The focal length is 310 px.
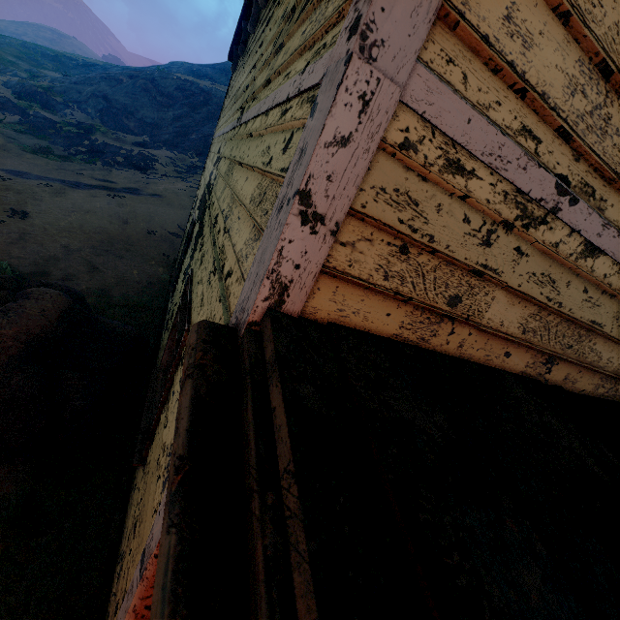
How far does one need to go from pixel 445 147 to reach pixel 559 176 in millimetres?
567

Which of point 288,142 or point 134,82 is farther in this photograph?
point 134,82

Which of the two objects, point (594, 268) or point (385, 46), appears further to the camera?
point (594, 268)

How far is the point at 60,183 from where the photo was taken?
14773 millimetres

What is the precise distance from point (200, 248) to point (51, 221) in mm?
11476

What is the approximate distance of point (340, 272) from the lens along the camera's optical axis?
1090 millimetres

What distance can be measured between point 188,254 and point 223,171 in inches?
87.6

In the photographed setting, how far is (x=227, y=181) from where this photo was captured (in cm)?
280

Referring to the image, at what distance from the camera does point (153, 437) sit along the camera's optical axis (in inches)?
110

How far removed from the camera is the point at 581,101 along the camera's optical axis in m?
1.09

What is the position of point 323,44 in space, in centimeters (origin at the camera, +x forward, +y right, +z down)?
(117, 5, -100)

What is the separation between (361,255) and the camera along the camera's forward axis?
109cm

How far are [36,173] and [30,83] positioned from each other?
22.3 m

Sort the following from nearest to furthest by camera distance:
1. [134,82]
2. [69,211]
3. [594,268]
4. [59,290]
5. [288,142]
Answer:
[288,142] → [594,268] → [59,290] → [69,211] → [134,82]

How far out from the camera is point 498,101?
3.30ft

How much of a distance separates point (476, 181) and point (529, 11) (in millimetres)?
469

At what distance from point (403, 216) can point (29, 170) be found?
2084 cm

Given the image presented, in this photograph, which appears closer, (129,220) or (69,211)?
(69,211)

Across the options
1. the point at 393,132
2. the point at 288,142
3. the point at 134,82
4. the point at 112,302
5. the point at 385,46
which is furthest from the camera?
the point at 134,82

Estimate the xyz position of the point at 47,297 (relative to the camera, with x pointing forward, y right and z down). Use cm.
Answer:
(469, -396, -18)

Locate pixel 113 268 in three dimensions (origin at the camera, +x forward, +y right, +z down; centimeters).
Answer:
(1030, -652, -137)

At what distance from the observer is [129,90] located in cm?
3092

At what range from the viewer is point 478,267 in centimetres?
128
